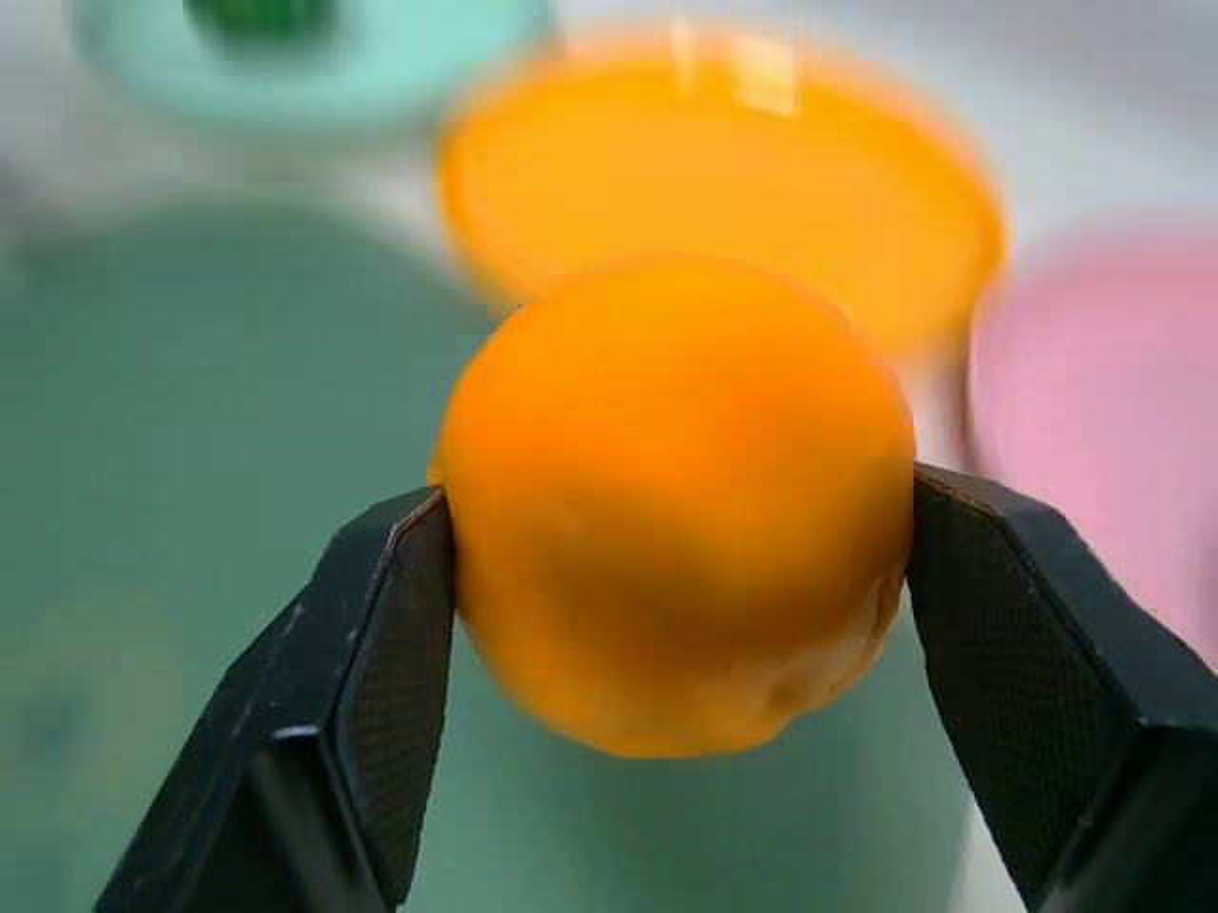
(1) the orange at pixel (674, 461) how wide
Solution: Roughly 5.5 cm.
